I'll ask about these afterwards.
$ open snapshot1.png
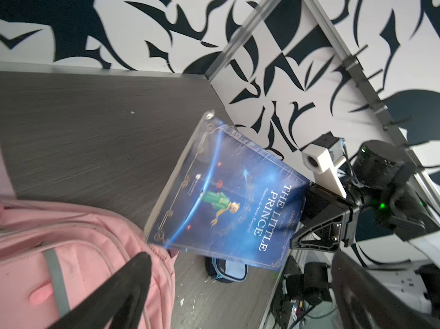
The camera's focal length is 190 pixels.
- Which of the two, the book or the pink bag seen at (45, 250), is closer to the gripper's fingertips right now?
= book
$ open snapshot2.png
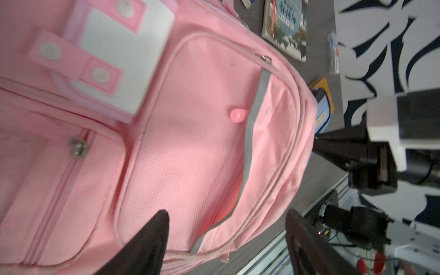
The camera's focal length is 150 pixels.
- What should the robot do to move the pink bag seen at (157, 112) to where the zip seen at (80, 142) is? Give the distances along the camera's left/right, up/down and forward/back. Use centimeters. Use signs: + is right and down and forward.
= -5.6, 2.7, -2.4
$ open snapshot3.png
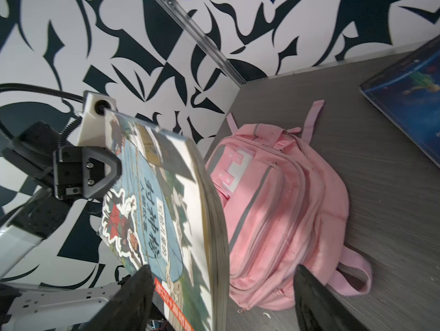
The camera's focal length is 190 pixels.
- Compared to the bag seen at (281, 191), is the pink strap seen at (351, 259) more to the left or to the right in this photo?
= right
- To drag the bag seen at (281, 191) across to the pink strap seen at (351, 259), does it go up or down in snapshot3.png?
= down
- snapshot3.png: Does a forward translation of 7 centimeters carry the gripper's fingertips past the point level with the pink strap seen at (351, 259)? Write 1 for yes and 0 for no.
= 0
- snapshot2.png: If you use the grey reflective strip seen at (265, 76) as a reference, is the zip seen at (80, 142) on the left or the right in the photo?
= left
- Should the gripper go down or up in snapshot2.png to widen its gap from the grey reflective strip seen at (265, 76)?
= down
